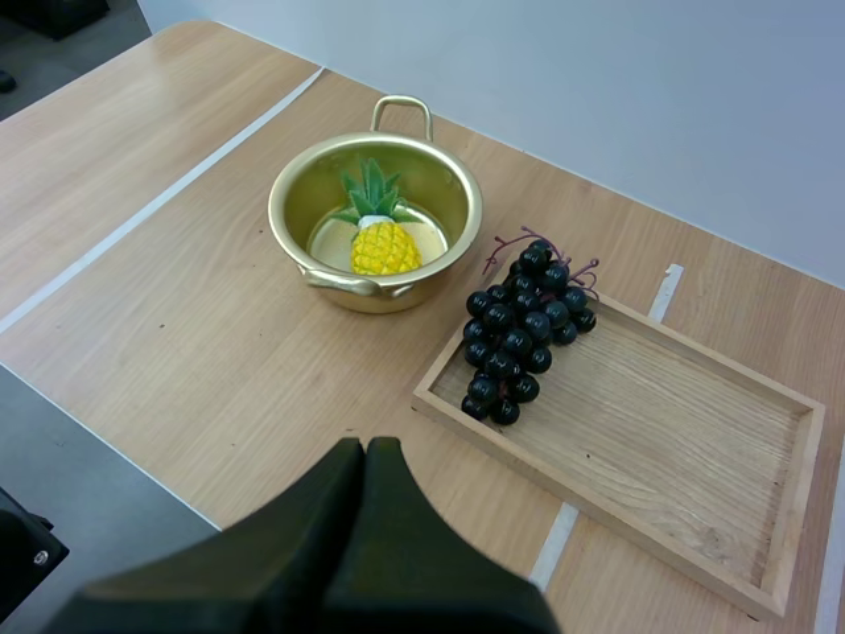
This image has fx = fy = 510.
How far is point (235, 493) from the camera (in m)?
0.346
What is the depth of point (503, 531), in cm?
34.0
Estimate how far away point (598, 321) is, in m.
0.421
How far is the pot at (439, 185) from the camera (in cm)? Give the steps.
Actual size: about 16.2 cm
Opposite edges: (328, 138), (432, 293)
Size in pixels = sqrt((432 - 328)^2 + (293 - 138)^2) = 187 px
Depth = focal length * actual size / size in pixels = 510 * 16.2 / 187 = 44.2 cm
